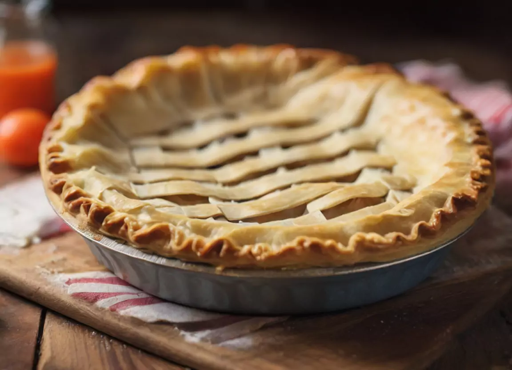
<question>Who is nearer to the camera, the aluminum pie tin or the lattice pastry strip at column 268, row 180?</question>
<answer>aluminum pie tin</answer>
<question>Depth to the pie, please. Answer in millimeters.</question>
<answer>568</answer>
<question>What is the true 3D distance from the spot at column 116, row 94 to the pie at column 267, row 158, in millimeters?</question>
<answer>111</answer>
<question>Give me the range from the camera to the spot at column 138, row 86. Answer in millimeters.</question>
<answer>616</answer>
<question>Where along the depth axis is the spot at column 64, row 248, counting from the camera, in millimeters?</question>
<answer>532</answer>
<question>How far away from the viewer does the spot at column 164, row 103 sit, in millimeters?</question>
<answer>620</answer>
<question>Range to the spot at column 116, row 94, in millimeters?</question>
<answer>603</answer>
